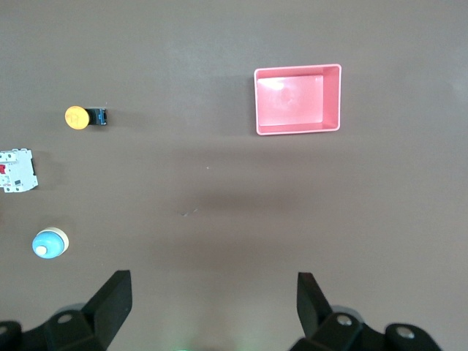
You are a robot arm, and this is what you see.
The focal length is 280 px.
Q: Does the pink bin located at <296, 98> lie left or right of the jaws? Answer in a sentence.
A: The pink bin located at <296, 98> is positioned to the gripper's right.
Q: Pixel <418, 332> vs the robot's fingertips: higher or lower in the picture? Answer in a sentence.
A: In the picture, pixel <418, 332> appears lower than the robot's fingertips.
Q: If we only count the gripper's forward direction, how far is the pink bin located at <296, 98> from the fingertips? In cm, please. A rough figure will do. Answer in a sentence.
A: To be level with the pink bin located at <296, 98>, the gripper must still advance 40 centimetres.
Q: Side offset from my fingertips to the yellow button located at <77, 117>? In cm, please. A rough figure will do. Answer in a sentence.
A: The left/right displacement of the yellow button located at <77, 117> relative to the tool tip is 25 centimetres left.
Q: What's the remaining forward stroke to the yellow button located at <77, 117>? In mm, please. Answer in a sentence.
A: The fingertips would come level with the yellow button located at <77, 117> after a forward move of 322 millimetres.
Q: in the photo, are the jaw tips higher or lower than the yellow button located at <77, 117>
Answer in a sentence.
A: The jaw tips are lower in the photo.
